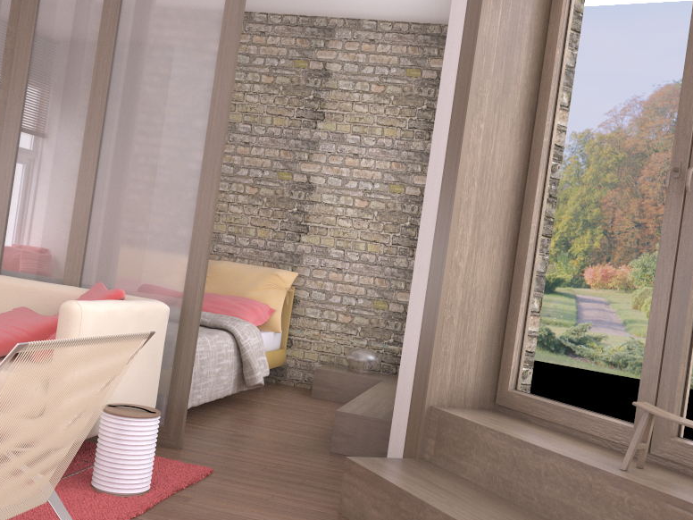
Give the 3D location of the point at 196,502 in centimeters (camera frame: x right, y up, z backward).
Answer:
(-62, -99, -321)

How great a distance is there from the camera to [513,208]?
374 cm

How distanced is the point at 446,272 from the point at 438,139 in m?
0.67

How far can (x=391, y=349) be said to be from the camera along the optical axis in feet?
22.0

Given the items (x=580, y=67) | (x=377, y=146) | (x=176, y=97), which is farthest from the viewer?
(x=377, y=146)

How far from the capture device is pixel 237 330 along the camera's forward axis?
547 cm

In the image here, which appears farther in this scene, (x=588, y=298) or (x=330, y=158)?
(x=330, y=158)

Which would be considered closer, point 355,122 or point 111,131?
point 111,131

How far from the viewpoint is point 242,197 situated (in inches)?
277

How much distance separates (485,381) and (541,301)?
0.46m

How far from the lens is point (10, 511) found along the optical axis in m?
2.14

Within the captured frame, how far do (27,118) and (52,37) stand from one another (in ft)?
1.54

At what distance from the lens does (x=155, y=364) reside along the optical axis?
12.6ft

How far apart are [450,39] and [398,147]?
2.95 m

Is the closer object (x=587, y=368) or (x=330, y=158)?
(x=587, y=368)

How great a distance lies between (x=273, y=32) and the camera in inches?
278

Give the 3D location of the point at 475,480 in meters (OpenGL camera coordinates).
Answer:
(0.53, -0.90, -3.24)

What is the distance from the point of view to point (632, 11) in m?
3.34

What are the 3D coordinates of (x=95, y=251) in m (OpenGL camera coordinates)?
(-1.35, 0.05, -4.21)

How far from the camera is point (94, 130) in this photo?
4236mm

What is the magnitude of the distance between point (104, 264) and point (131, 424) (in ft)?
4.40

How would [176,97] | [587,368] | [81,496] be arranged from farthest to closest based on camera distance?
[176,97]
[587,368]
[81,496]

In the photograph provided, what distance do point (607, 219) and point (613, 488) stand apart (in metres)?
1.16
